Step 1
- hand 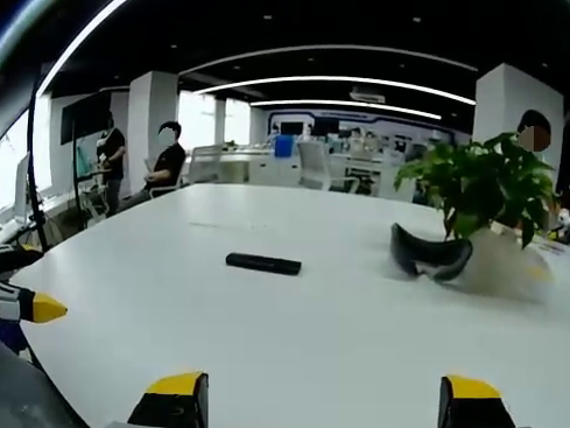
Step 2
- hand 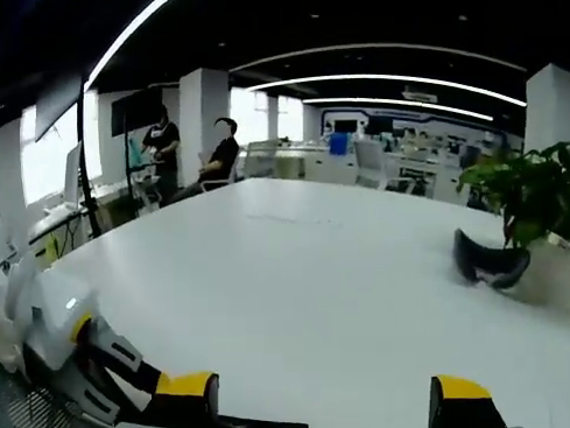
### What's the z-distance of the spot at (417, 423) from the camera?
14 centimeters from the camera.

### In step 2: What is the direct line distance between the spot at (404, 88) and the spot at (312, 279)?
Looks like 595 centimeters.

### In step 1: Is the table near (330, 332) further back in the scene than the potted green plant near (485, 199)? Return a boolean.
False

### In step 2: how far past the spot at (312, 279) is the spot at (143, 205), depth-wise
The gap is 173 centimeters.

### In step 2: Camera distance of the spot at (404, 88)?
Roughly 473 centimeters from the viewpoint.

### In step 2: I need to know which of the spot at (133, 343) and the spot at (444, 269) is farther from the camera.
That's the spot at (444, 269).

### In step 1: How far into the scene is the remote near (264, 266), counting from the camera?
The depth is 45 centimeters.

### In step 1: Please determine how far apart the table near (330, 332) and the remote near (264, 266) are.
~20 centimeters

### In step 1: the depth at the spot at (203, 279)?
The camera is 42 centimeters from the spot at (203, 279).

